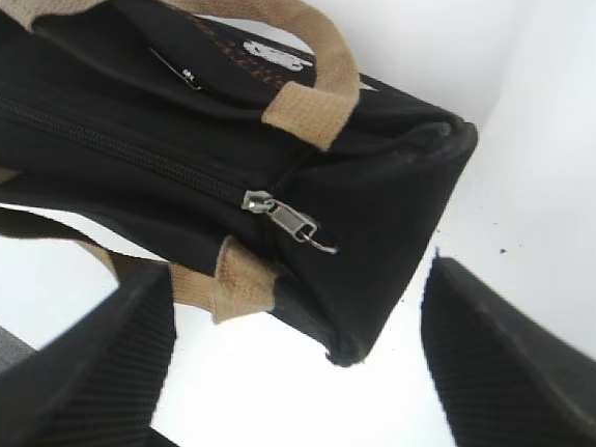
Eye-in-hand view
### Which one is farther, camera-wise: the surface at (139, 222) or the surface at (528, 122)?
surface at (528, 122)

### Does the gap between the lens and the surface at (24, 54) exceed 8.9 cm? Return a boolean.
true

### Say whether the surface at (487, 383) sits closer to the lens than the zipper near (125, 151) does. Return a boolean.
true

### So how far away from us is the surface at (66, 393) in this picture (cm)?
7.2

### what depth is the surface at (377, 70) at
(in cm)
33.5

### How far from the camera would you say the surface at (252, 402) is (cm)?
38.7

